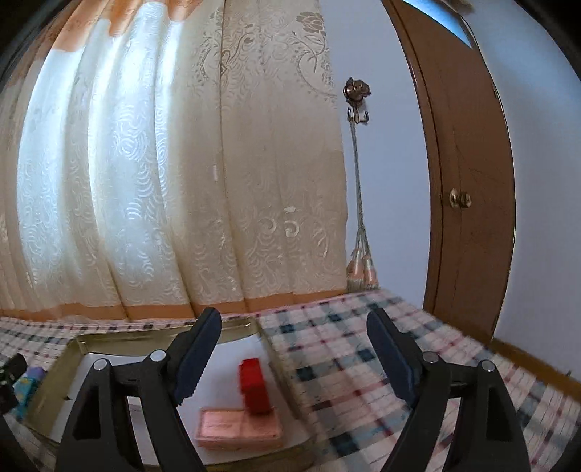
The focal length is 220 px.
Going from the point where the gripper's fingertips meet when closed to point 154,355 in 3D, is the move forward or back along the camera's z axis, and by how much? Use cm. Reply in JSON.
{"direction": "back", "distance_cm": 6.4}

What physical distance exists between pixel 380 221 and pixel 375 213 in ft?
0.08

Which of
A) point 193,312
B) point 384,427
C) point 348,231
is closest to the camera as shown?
point 384,427

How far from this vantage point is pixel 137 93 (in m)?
0.24

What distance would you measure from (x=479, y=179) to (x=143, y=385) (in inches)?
30.37

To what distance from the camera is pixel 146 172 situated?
0.28 metres

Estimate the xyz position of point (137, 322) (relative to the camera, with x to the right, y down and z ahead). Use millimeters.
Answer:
(-299, 139, 335)

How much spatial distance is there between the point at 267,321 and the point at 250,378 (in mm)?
191

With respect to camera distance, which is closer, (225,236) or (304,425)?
(304,425)

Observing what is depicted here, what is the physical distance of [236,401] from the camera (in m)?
0.19

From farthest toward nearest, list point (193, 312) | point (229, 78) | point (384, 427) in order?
point (193, 312), point (229, 78), point (384, 427)

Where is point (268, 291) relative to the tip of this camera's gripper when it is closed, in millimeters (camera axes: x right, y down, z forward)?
(-47, 38, 271)

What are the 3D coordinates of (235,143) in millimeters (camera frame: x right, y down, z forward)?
(-92, -169, 316)

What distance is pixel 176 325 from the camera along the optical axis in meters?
0.34

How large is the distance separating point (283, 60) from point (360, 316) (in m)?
0.47

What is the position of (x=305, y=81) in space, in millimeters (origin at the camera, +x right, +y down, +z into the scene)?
(22, -295, 308)

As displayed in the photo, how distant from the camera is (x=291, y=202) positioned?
1.198 ft

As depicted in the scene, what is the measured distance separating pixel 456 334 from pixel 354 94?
1.747 feet

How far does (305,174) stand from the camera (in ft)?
1.18

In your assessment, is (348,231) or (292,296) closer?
(292,296)

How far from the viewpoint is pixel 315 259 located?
409mm

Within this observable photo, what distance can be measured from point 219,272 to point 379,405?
1.031 ft

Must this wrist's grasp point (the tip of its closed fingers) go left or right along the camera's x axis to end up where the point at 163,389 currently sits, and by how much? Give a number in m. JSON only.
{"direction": "left", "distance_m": 0.042}

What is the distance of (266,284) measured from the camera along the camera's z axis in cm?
39.5

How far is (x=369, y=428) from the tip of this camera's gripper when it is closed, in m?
0.15

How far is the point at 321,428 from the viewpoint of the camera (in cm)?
15.9
